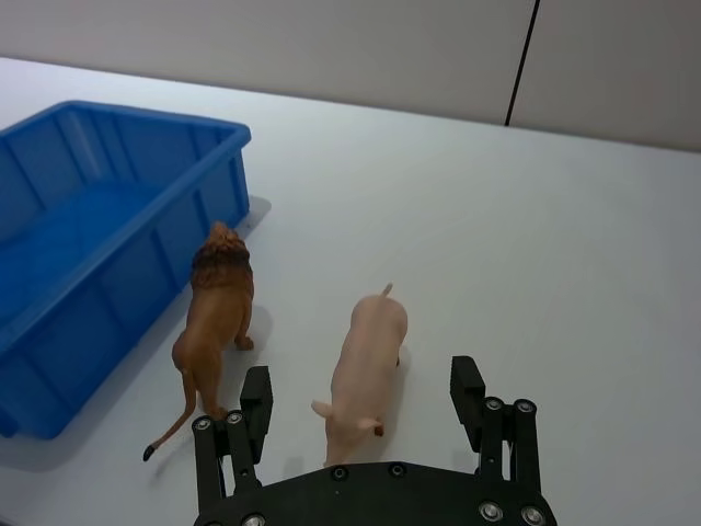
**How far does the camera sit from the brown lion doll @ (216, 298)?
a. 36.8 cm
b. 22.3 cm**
b

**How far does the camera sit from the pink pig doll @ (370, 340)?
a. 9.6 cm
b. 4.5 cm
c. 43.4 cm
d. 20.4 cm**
d

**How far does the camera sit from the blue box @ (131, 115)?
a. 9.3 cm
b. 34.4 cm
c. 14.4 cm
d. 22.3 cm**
b

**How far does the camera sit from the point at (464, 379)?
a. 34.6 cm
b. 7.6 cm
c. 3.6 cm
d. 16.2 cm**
d

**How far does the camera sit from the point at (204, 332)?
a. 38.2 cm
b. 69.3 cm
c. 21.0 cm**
c

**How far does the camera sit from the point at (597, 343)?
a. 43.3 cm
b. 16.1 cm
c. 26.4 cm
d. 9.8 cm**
c

